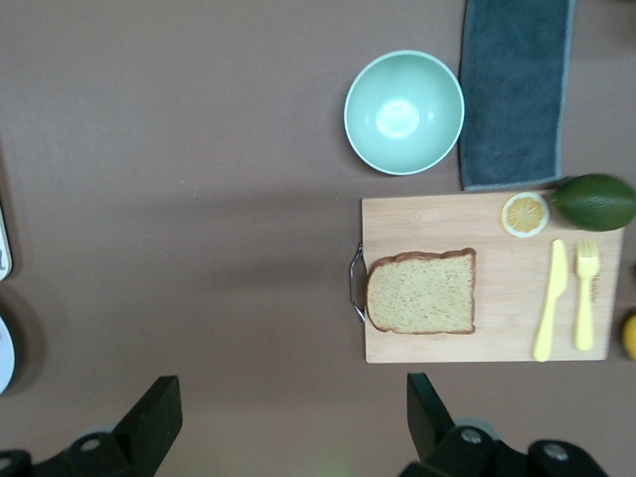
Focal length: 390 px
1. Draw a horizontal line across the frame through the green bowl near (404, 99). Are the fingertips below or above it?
below
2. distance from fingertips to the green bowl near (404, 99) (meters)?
approx. 0.397 meters
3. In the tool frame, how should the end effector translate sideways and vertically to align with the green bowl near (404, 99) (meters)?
0.117 meters right, then 0.194 meters up
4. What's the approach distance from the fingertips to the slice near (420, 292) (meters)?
approx. 0.345 meters
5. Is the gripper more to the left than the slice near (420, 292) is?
yes
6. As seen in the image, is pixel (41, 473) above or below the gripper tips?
below
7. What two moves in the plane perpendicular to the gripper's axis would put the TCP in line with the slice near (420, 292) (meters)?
0.148 meters right, then 0.051 meters down
